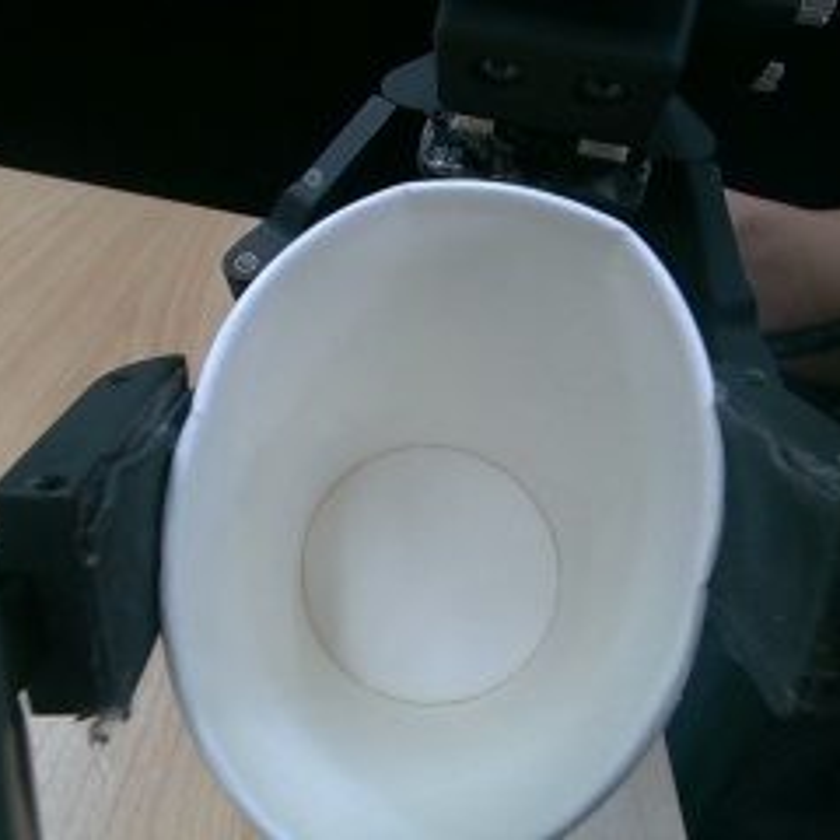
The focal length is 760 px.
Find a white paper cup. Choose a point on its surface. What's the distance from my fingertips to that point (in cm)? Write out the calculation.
Where the fingertips would meet: at (449, 433), depth ≈ 11.2 cm
White paper cup: at (446, 498), depth ≈ 12.4 cm
Forward = object depth - fingertip depth = 12.4 - 11.2 = 1.2 cm
Right of the fingertips ≈ 0.1 cm
Down from the fingertips ≈ 1.1 cm
Total distance = √(forward² + right² + down²) = √(1.2² + 0.1² + 1.1²) = 1.6 cm
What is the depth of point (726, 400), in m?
0.089
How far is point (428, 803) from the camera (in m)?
0.087
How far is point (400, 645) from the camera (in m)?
0.117
